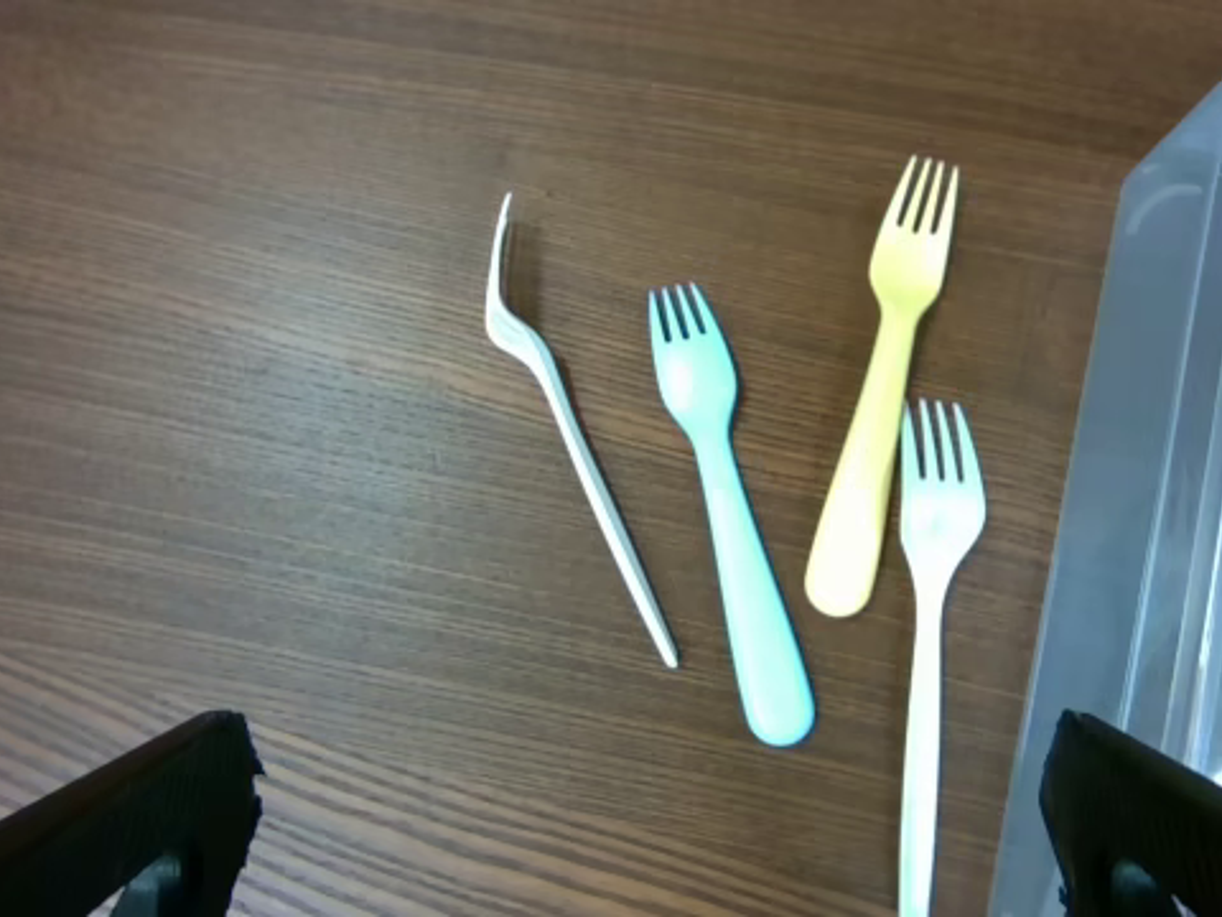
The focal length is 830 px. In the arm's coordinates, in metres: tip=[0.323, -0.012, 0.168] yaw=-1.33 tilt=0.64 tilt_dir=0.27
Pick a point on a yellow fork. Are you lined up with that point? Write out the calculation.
Yellow fork: pixel (915, 238)
Where the gripper would land, going straight down: (660, 664)
Error right in the image: about 0.087 m
Error up in the image: about 0.145 m
Image right, in the arm's axes = (cos(yaw), sin(yaw)) = (cos(-1.33), sin(-1.33)) = (0.238, -0.971)
Image up, in the arm's axes = (-sin(yaw), cos(yaw)) = (0.971, 0.238)
Move = error right * image right + error up * image up = 0.087 * (0.238, -0.971) + 0.145 * (0.971, 0.238) = (0.162, -0.050) m
New position = tip + move = (0.323, -0.012) + (0.162, -0.050) = (0.485, -0.062) m
Length of the move = sqrt(0.162^2 + (-0.050)^2) = 0.170 m
Lined up (within 0.02 m)? 0.170 >= 0.02, so no
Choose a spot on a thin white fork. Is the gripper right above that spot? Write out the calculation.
Thin white fork: pixel (943, 487)
Where the gripper would land, going straight down: (660, 664)
Error right in the image: about 0.091 m
Error up in the image: about 0.057 m
Image right, in the arm's axes = (cos(yaw), sin(yaw)) = (cos(-1.33), sin(-1.33)) = (0.238, -0.971)
Image up, in the arm's axes = (-sin(yaw), cos(yaw)) = (0.971, 0.238)
Move = error right * image right + error up * image up = 0.091 * (0.238, -0.971) + 0.057 * (0.971, 0.238) = (0.077, -0.075) m
New position = tip + move = (0.323, -0.012) + (0.077, -0.075) = (0.400, -0.087) m
Length of the move = sqrt(0.077^2 + (-0.075)^2) = 0.107 m
Lined up (within 0.02 m)? 0.107 >= 0.02, so no
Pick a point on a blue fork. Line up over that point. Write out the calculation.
Blue fork: pixel (688, 342)
Where the gripper would land, going straight down: (660, 664)
Error right in the image: about 0.008 m
Error up in the image: about 0.105 m
Image right, in the arm's axes = (cos(yaw), sin(yaw)) = (cos(-1.33), sin(-1.33)) = (0.238, -0.971)
Image up, in the arm's axes = (-sin(yaw), cos(yaw)) = (0.971, 0.238)
Move = error right * image right + error up * image up = 0.008 * (0.238, -0.971) + 0.105 * (0.971, 0.238) = (0.104, 0.017) m
New position = tip + move = (0.323, -0.012) + (0.104, 0.017) = (0.427, 0.005) m
Length of the move = sqrt(0.104^2 + 0.017^2) = 0.105 m
Lined up before moving (within 0.02 m)? 0.105 >= 0.02, so no
